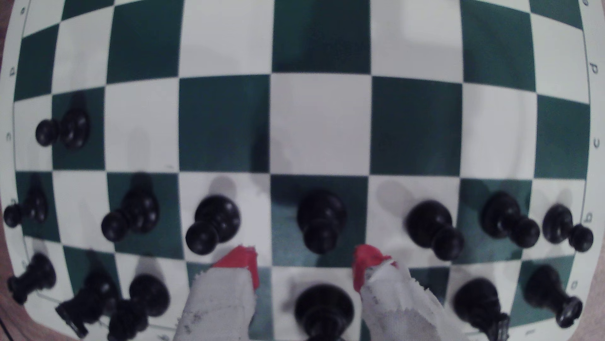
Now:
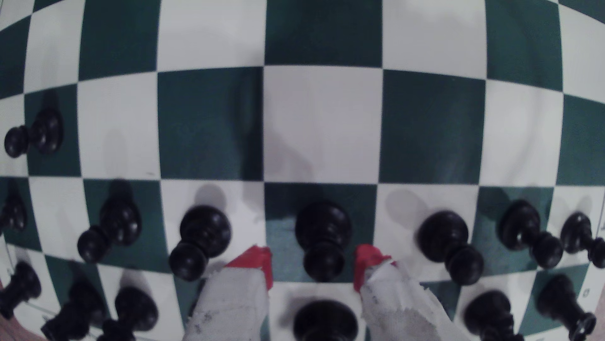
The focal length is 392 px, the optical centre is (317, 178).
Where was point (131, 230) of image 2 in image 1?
[150, 218]
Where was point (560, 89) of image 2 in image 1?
[533, 90]
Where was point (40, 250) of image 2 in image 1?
[58, 241]
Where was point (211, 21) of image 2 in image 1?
[226, 36]
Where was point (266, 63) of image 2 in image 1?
[272, 72]
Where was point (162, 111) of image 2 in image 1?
[182, 112]
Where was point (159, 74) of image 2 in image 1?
[180, 79]
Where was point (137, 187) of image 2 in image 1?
[157, 180]
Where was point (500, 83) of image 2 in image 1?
[476, 86]
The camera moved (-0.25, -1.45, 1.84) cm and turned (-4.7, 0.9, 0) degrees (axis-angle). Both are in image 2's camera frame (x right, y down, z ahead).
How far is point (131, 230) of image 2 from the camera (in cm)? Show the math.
Match in image 1: (150, 218)
Lens distortion: too large to triangulate
Depth ≈ 12.2 cm
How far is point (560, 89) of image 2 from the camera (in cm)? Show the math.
Match in image 1: (533, 90)
Lens distortion: too large to triangulate
Depth ≈ 11.4 cm
